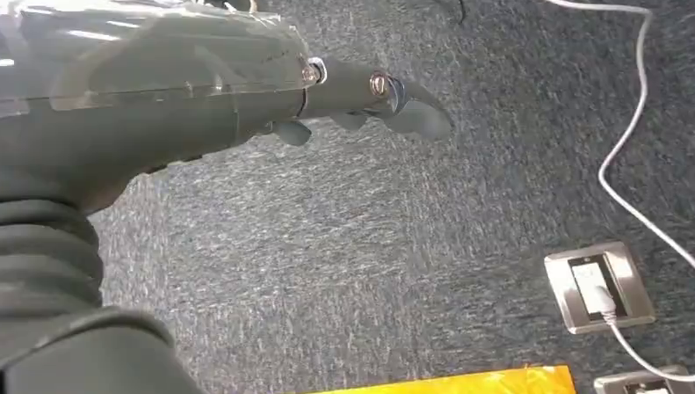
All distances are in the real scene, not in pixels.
### Point <474, 276> from point <574, 100>, distance? No need to be exact.
325 mm

### Point <149, 292> from point <155, 183>, distance? No need to be exact.
227 mm

### Point <659, 333> from point <464, 270>, distance? No need to be exact.
252 mm

### quick q: point <208, 306> under 350 mm from the cam?
no

### Find out if point <474, 276> is farther than 860 mm from the camera
no

### how much further is point <155, 183> than point <464, 270> from the cam
No need to be exact.
233 mm

### What is the range offset of point <149, 292> behind point <574, 100>? No need to be exact.
143 mm

